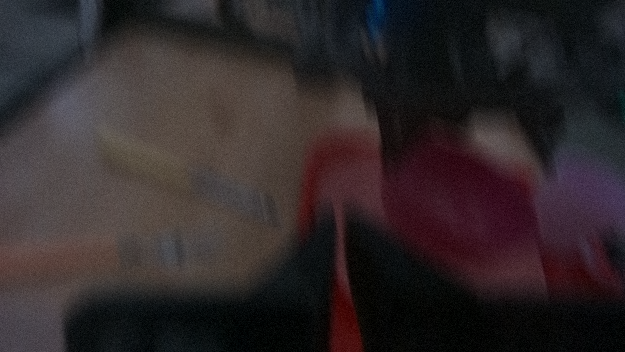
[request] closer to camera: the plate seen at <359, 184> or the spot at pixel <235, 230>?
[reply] The spot at pixel <235, 230>.
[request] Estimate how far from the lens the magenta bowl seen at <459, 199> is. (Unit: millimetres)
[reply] 350 mm.
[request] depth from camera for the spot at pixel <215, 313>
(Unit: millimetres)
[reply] 34 mm.
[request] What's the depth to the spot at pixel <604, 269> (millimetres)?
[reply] 338 mm.
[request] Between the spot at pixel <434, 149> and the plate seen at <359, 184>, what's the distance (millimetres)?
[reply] 91 mm.
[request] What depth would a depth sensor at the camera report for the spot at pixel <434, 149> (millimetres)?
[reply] 342 mm.
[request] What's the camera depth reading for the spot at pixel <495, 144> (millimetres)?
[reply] 513 mm.
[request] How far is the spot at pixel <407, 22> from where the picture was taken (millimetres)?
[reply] 202 mm.
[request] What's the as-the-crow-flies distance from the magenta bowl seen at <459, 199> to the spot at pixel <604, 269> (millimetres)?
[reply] 169 mm.
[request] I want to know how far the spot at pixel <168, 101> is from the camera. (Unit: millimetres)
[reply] 425 mm.
